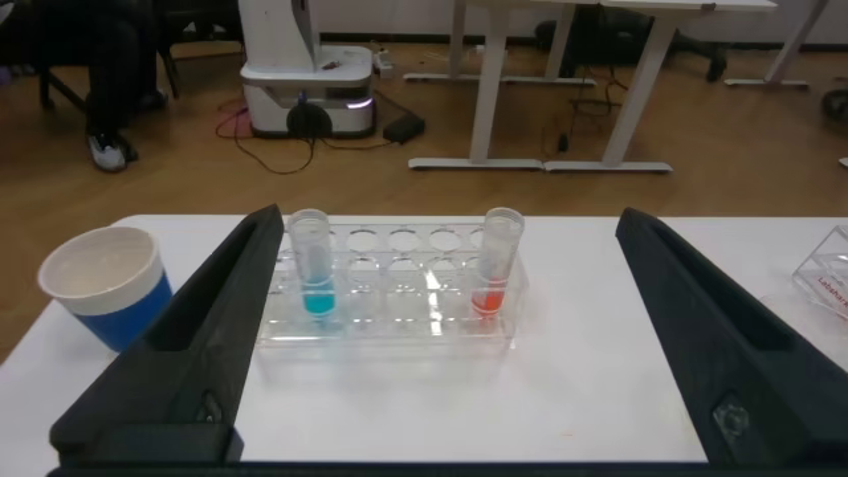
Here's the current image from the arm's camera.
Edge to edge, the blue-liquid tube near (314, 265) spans 2.6 cm.
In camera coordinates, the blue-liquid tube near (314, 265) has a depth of 33.2 cm.
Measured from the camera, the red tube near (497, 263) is 33.8 cm away.
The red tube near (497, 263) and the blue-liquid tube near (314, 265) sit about 14.3 cm from each other.
